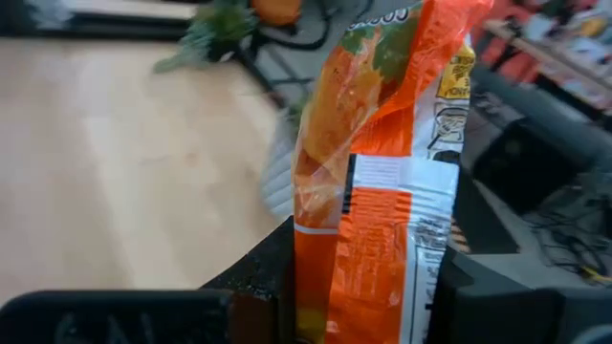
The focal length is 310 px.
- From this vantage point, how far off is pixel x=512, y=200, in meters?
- approximately 2.19 m
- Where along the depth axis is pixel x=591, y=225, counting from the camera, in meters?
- approximately 2.31 m
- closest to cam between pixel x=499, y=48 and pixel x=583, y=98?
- pixel x=583, y=98
